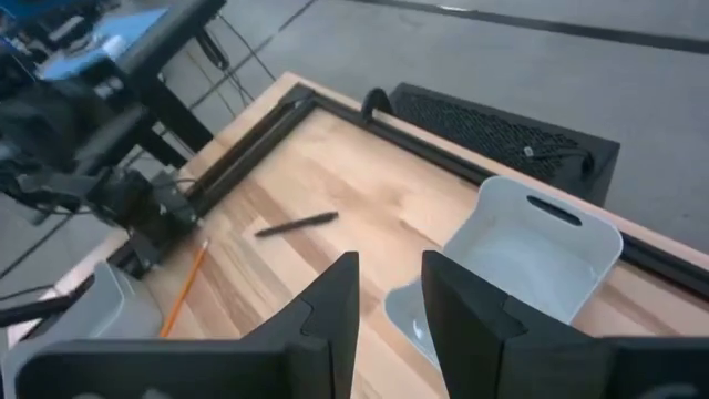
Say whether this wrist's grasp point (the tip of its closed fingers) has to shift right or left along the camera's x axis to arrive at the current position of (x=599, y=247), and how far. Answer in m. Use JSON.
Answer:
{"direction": "right", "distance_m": 0.227}

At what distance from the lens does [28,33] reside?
108.3 centimetres

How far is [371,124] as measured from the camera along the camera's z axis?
605 millimetres

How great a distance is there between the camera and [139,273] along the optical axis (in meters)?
0.631

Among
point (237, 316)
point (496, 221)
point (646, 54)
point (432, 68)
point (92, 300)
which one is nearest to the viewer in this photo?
point (496, 221)

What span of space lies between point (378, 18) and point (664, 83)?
173.8cm

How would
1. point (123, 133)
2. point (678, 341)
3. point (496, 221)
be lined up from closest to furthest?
point (678, 341) → point (496, 221) → point (123, 133)

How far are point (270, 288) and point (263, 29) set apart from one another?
10.286 feet

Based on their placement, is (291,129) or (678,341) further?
(291,129)

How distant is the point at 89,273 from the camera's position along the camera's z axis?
0.687 metres

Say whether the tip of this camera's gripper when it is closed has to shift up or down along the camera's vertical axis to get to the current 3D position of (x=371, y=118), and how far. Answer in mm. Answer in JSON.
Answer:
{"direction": "up", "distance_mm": 160}

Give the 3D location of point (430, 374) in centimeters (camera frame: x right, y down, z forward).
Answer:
(8.0, 18.2, 37.9)

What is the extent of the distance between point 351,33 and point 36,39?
72.97 inches

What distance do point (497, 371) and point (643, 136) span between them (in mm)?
1681

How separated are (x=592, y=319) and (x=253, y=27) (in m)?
3.522

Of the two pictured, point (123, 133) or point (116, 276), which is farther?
point (123, 133)

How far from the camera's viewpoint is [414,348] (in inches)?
15.67

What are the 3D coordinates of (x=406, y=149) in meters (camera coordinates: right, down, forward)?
(0.080, -0.082, 0.558)

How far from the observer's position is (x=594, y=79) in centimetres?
156.3

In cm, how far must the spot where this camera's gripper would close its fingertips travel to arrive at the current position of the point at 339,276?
2.7

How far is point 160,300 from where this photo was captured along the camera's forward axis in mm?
587

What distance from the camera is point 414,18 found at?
92.59 inches

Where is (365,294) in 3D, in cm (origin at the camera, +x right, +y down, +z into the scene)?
(1.3, 11.7, 45.7)

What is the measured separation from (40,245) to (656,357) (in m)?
3.290

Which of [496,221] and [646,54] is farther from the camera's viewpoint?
[646,54]

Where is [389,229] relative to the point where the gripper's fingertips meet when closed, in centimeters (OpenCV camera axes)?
(3.7, 2.0, 38.7)

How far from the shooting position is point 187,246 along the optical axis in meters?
0.634
